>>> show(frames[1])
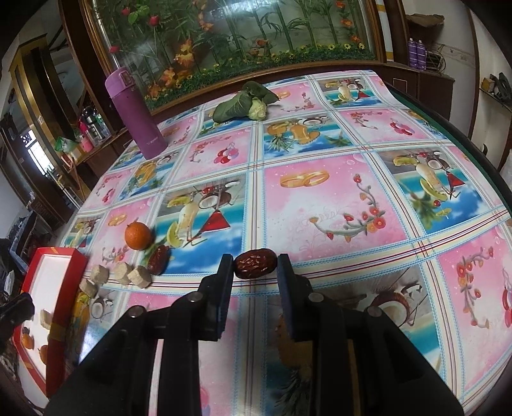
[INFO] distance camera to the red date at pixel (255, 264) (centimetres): 11.9
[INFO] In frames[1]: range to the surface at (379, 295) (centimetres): 10.8
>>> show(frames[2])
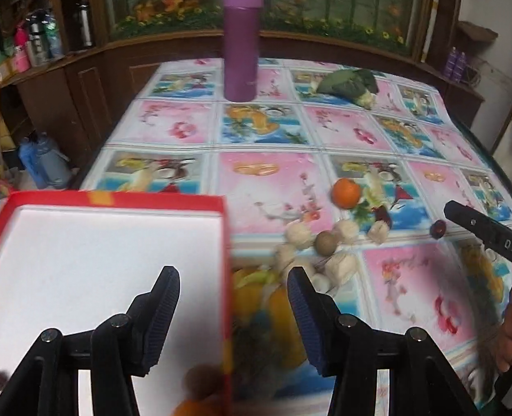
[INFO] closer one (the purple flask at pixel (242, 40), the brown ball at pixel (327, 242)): brown ball
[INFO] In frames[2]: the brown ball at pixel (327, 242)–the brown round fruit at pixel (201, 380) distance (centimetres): 15.4
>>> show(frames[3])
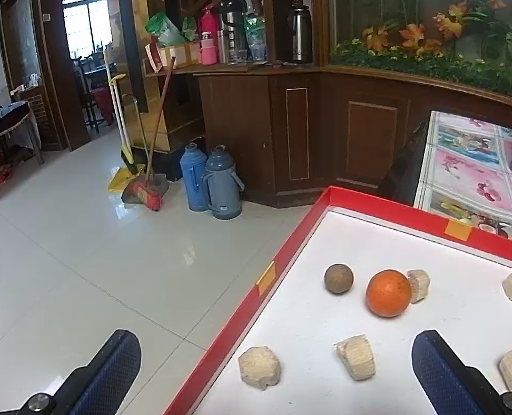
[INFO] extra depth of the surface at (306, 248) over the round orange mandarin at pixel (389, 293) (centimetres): 7.8
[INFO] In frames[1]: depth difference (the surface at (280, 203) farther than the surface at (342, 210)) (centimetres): 2.7
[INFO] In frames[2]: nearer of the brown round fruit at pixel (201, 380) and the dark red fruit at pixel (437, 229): brown round fruit
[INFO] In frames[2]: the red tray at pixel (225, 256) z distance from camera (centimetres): 19.2
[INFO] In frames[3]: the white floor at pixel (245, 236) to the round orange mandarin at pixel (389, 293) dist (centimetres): 139.5
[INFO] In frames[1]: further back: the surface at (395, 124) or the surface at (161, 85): surface at (161, 85)
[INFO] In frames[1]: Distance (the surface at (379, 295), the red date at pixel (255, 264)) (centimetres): 9.1
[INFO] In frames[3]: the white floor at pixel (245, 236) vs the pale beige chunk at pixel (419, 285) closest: pale beige chunk
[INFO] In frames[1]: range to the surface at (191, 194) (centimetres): 24.6
